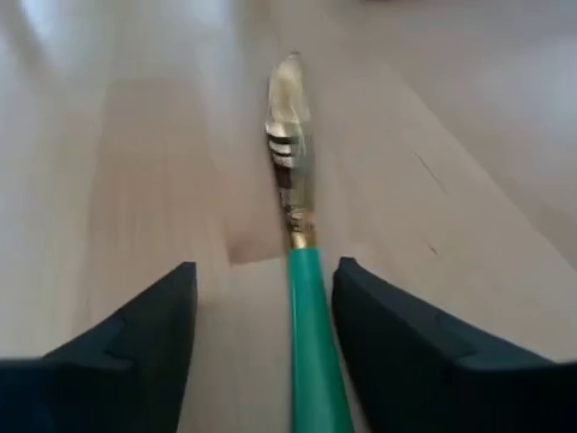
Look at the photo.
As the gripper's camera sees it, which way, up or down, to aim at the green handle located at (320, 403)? Down.
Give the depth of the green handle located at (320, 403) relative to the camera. Roughly 82mm.
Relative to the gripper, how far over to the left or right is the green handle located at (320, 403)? 8mm right.
